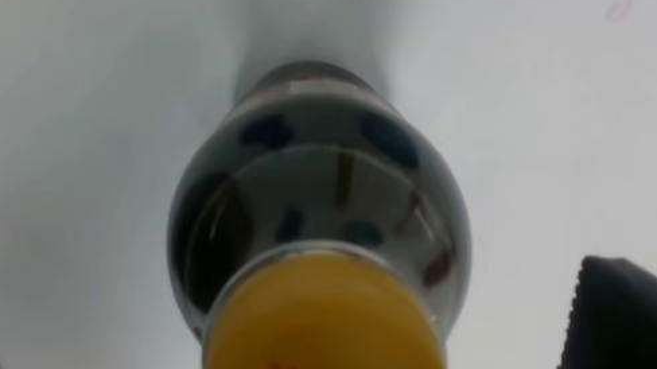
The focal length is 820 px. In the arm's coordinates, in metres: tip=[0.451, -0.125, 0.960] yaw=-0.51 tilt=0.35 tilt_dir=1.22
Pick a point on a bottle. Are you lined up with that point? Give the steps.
Bottle: at (323, 193)
Where the gripper would land: (255, 316)
Gap right in the image ≈ 0.012 m
Gap up in the image ≈ 0.015 m
Image right, in the arm's axes = (cos(yaw), sin(yaw)) = (cos(-0.51), sin(-0.51)) = (0.873, -0.488)
Image up, in the arm's axes = (-sin(yaw), cos(yaw)) = (0.488, 0.873)
Move = gap right × image right + gap up × image up = 0.012 × (0.873, -0.488) + 0.015 × (0.488, 0.873) = (0.018, 0.007) m
Target = tip + move = (0.451, -0.125) + (0.018, 0.007) = (0.469, -0.118) m
Length of the move = √(0.018² + 0.007²) = 0.019 m
Lined up (within 0.02 m)? 0.019 < 0.02, so yes
